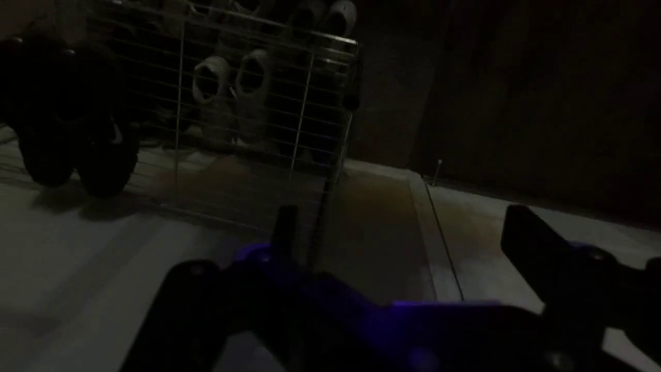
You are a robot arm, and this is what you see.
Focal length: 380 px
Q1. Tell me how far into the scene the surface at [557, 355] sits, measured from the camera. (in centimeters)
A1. It's 7.0 centimeters away.

